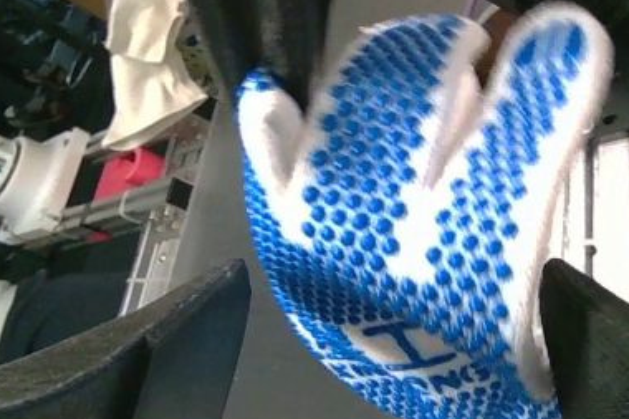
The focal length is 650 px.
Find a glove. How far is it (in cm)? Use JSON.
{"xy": [401, 202], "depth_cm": 12.1}
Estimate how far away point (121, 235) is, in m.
0.846
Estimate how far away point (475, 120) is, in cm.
12.5
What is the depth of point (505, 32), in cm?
48.2
